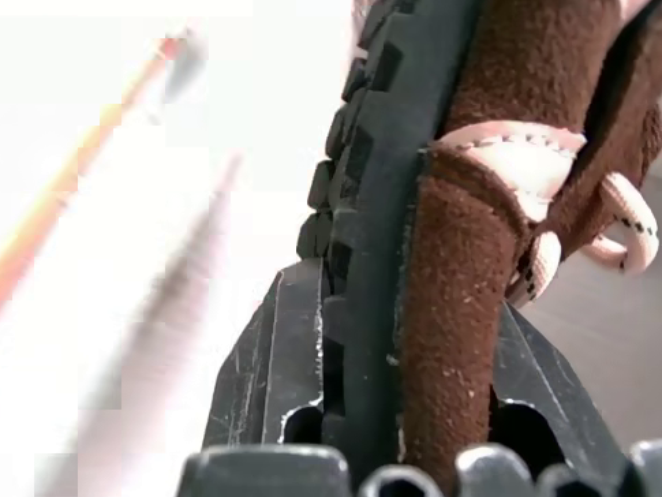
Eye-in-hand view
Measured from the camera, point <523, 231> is 2.5 in away.
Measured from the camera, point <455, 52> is 2.7 in away.
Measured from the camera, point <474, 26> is 2.7 in away.
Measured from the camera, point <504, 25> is 2.5 in away.
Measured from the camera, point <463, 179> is 2.4 in away.
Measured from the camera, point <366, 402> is 2.4 in away.
